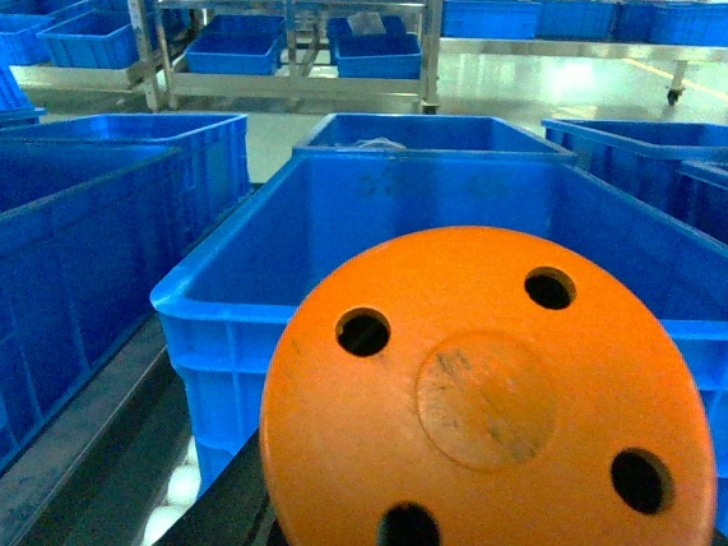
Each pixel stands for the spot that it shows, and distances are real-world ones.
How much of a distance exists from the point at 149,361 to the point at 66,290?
89 mm

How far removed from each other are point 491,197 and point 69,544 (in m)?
0.524

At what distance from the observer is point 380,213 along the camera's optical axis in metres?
0.628

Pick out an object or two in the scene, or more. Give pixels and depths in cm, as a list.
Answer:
- round orange cap (485, 405): 6.8 cm

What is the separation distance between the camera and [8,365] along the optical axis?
35.2 cm

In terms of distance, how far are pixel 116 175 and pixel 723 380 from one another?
1.628 ft

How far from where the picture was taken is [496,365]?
71 millimetres

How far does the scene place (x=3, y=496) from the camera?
305 mm

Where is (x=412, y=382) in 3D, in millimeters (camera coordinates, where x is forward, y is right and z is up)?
(71, 7, -15)

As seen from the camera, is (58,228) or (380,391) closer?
(380,391)

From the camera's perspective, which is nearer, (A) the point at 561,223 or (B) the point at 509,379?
(B) the point at 509,379

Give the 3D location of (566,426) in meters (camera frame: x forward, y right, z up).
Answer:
(0.067, 0.027, -0.020)

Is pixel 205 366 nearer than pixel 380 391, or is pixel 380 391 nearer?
pixel 380 391

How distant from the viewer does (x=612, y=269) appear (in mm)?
457

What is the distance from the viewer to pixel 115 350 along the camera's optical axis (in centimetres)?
49.2

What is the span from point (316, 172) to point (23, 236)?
1.065 ft

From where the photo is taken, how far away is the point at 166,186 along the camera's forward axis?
0.614 meters

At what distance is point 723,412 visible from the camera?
234mm
